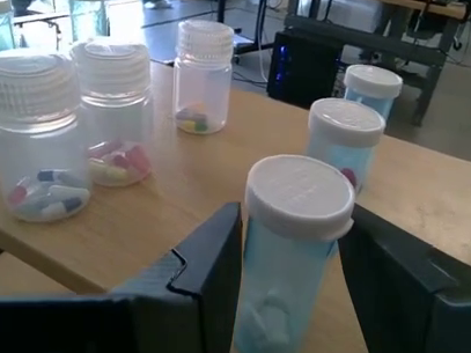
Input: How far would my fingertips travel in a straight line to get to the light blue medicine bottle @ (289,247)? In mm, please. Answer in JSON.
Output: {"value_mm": 26}
